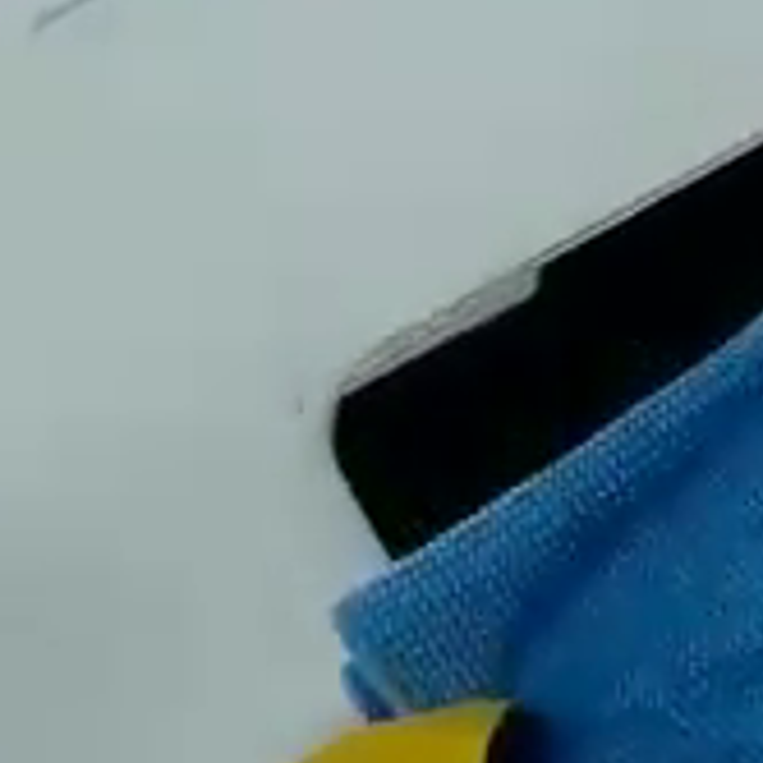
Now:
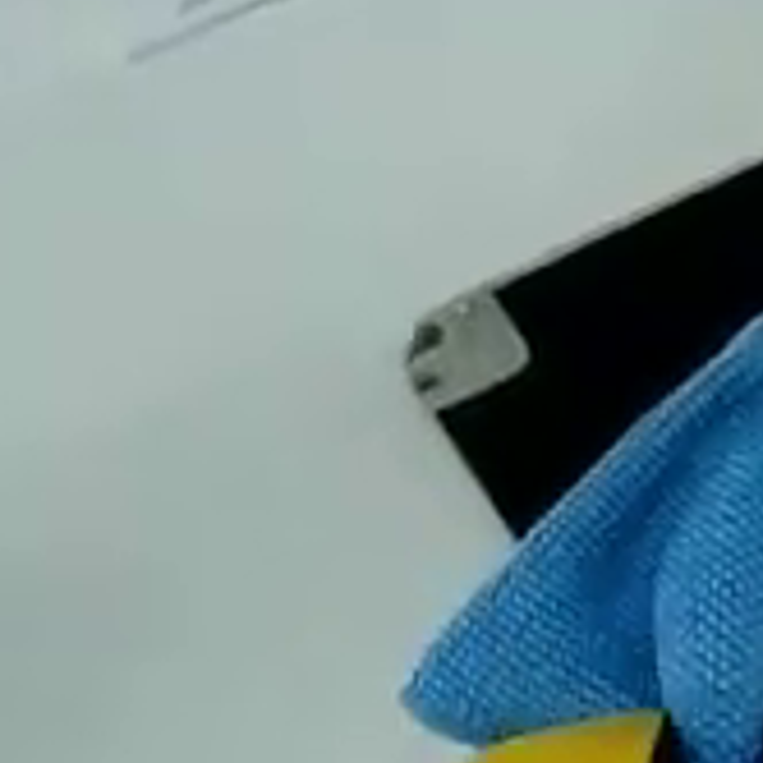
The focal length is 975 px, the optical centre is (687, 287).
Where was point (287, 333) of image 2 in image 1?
[201, 371]
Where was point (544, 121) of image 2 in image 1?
[517, 76]
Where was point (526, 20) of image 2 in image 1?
out of view
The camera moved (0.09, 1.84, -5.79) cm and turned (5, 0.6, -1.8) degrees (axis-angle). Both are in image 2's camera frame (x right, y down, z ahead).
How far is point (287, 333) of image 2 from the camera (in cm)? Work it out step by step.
In image 1: (201, 371)
Lens distortion: too large to triangulate
Depth ≈ 23.9 cm
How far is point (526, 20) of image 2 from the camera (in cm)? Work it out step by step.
In image 1: out of view, so can't triangulate
Depth ≈ 34.1 cm
